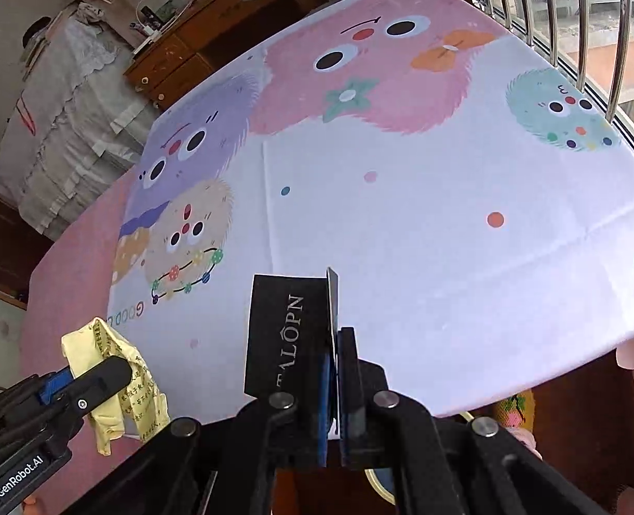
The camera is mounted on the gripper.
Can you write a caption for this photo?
A gripper holds a black item with white lettering over a white cloth printed with colorful fuzzy cartoon faces.
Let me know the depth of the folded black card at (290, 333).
about 131 mm
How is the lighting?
Bright on the cloth, darker around the edges
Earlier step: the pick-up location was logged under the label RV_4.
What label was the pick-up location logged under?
The pick-up location was logged under the label RV_4.
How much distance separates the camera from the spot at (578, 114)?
about 192 mm
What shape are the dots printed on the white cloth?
The dots on the white cloth are round.
